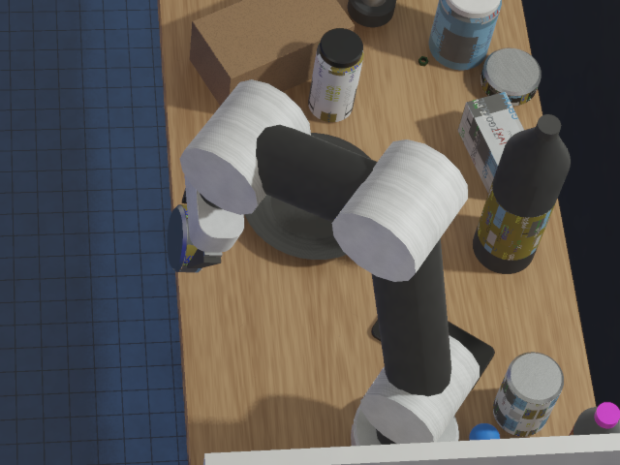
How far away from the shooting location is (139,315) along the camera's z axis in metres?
3.565

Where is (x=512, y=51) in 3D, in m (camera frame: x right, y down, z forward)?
(0.296, -0.264, 2.756)

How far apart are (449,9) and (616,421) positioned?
67.1 cm

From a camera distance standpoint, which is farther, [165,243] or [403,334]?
[165,243]

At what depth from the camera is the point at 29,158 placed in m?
3.715

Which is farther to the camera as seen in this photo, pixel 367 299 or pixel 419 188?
pixel 367 299

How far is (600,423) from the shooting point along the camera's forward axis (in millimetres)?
2341

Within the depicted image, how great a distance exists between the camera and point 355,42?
259.6 centimetres

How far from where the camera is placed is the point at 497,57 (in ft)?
9.017

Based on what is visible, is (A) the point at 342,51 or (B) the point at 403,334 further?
(A) the point at 342,51

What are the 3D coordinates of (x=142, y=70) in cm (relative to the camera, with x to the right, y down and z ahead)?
(-34.1, -33.1, 384.5)

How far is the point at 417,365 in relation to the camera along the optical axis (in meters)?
2.217

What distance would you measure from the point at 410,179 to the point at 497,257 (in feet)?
1.949

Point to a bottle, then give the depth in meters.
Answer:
(521,198), 2.437 meters

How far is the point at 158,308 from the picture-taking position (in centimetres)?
357.6

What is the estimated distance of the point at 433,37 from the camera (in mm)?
2751

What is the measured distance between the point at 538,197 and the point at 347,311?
0.313 m

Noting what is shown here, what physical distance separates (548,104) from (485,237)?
44.76 inches
